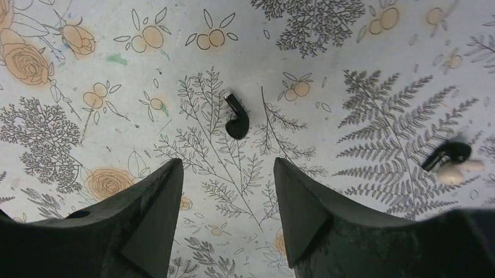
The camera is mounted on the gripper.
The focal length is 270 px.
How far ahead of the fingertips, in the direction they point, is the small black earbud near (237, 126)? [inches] Something like 1.4 inches.
